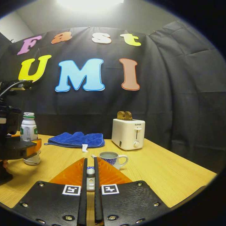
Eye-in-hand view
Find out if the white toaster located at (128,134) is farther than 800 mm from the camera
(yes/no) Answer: no
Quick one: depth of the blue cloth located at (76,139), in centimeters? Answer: 47.2 cm
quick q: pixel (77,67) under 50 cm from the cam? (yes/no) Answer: no
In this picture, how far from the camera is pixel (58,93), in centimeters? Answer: 61.2 cm
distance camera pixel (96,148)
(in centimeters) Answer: 48.2 cm
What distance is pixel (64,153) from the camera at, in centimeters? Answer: 36.5 cm
